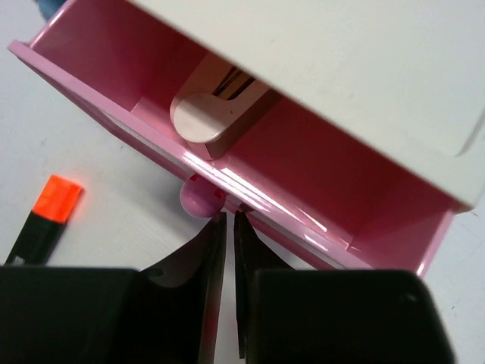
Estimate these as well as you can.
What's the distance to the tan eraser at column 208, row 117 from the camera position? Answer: 13.5 centimetres
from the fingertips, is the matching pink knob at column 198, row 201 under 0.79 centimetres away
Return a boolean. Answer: false
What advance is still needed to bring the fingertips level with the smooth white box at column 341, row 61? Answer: 0.9 centimetres
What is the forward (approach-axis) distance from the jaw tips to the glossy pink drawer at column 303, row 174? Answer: 2.7 centimetres
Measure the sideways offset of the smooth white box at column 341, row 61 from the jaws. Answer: 3.8 centimetres right
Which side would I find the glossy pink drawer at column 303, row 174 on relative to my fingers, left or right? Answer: right
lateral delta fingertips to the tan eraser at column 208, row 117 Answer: 1.0 centimetres left
